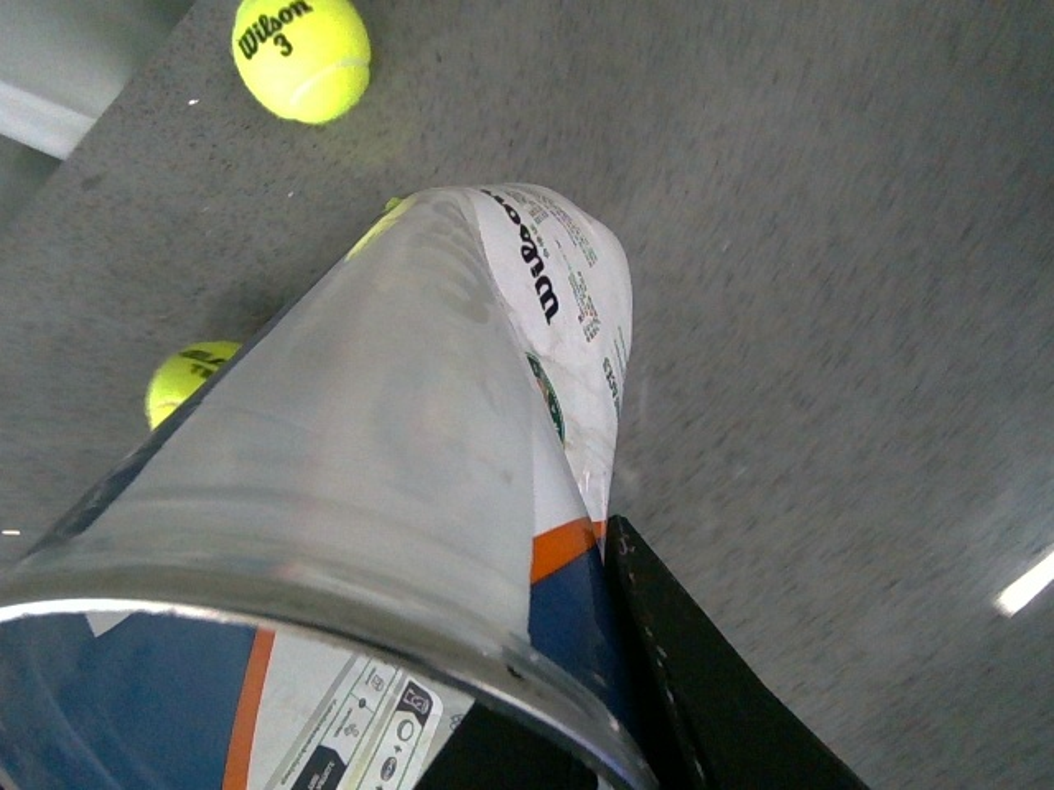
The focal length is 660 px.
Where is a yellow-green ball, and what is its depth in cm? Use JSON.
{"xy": [302, 50], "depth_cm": 31.5}
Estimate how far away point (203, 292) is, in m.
0.386
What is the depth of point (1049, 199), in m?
0.296
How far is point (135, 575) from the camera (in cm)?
6.3
